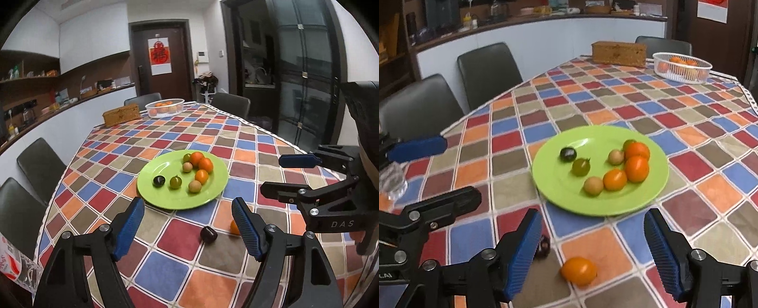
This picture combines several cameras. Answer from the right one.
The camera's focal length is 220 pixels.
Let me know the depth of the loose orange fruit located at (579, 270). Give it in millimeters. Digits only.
195
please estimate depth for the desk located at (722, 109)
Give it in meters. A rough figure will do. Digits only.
0.52
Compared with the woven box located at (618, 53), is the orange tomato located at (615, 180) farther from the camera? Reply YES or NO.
NO
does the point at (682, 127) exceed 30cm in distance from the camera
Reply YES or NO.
YES
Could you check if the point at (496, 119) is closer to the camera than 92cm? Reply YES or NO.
YES
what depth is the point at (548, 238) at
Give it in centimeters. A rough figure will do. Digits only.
24
